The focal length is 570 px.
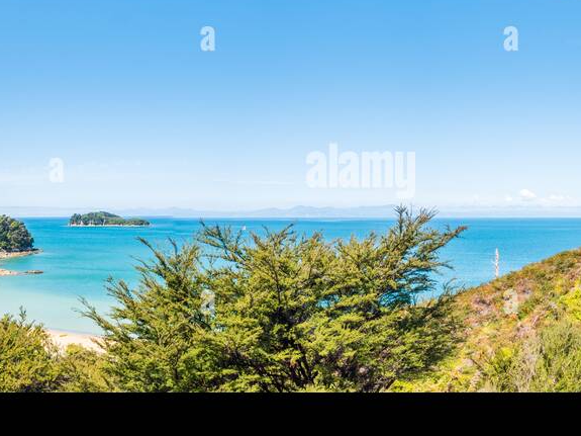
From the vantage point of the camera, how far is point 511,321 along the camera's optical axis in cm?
2085

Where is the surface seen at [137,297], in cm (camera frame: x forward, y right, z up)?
(1488, -372, -199)

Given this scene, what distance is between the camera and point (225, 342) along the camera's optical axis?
11.3m

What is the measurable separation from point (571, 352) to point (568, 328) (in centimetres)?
46

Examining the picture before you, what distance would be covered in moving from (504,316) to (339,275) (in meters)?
12.9

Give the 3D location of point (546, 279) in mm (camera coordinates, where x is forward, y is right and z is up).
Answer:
(25126, 11890, -2846)

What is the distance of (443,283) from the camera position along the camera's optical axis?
13855 mm

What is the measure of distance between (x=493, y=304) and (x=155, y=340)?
55.3ft

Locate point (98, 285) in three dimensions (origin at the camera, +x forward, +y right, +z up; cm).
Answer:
(6734, -2110, -759)

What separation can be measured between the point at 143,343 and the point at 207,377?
7.99 ft

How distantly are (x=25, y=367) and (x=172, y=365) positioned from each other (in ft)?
30.6

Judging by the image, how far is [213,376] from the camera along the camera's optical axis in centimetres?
1182

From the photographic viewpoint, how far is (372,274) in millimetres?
12589

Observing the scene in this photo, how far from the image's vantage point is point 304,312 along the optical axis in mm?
12231

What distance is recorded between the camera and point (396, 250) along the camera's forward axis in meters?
13.4

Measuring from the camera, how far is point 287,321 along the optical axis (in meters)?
12.2

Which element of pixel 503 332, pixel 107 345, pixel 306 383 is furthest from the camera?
pixel 503 332

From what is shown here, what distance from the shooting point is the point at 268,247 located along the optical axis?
41.1 feet

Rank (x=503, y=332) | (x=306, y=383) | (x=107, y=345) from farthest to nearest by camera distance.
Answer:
(x=503, y=332), (x=107, y=345), (x=306, y=383)

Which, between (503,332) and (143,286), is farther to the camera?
(503,332)

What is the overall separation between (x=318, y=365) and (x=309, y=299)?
4.39 feet

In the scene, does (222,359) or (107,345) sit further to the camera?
(107,345)
